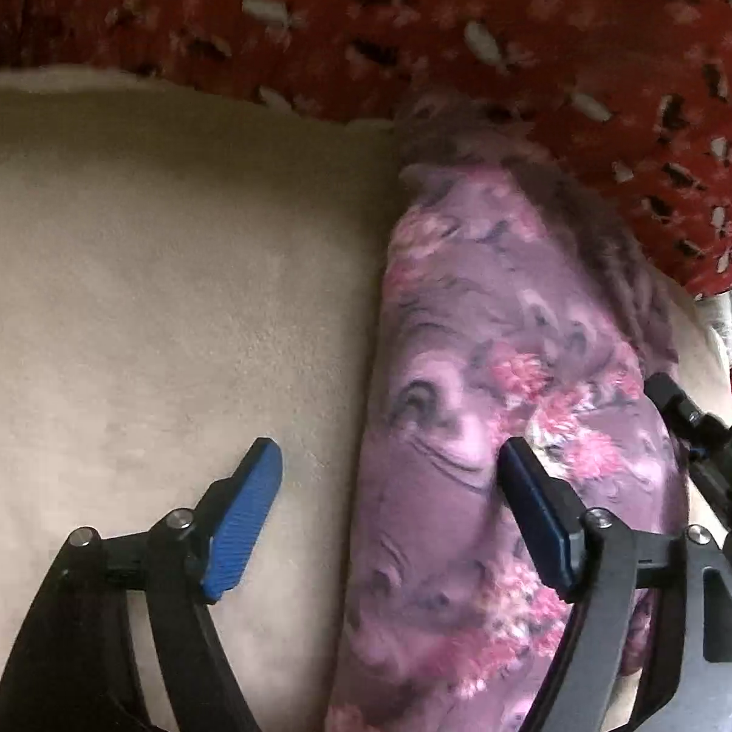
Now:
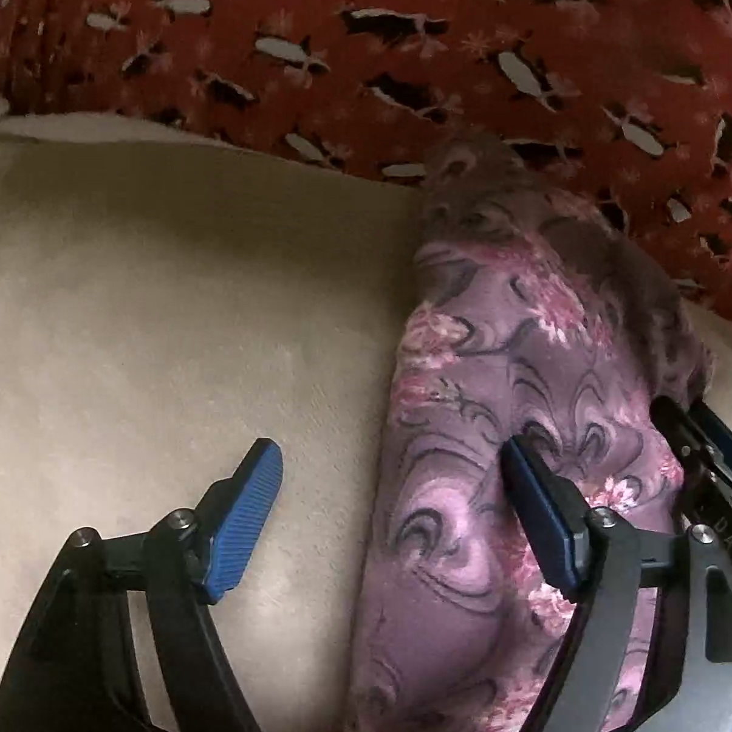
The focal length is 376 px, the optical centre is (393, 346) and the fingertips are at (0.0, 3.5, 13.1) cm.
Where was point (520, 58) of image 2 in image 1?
[486, 29]
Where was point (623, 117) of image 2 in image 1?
[573, 86]
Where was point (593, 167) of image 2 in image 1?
[543, 128]
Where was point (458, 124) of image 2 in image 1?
[423, 84]
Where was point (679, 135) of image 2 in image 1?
[625, 104]
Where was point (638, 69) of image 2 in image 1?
[592, 46]
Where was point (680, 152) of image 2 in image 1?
[625, 119]
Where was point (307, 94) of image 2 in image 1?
[285, 51]
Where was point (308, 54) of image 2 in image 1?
[290, 15]
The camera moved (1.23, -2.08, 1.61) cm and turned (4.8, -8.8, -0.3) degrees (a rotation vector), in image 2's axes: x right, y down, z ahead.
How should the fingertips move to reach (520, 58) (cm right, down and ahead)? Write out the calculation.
Match in image 1: (486, 29)
Lens distortion: too large to triangulate
Depth ≈ 13.9 cm
Right of the camera ≈ 6.4 cm
Down from the camera ≈ -14.5 cm
From the fingertips = (right, down, depth) − fingertips = (6.4, -14.5, 13.9) − (0.0, 3.5, 13.1) = (6.4, -18.0, 0.8) cm
Would the fingertips close on that exact spot? no
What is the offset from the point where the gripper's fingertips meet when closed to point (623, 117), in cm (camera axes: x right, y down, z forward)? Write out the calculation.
Match in image 1: (573, 86)
Lens distortion: too large to triangulate
Depth ≈ 15.1 cm
Right of the camera ≈ 12.9 cm
Down from the camera ≈ -12.8 cm
From the fingertips = (right, down, depth) − fingertips = (12.9, -12.8, 15.1) − (0.0, 3.5, 13.1) = (12.9, -16.3, 2.0) cm
Would the fingertips close on that exact spot? no
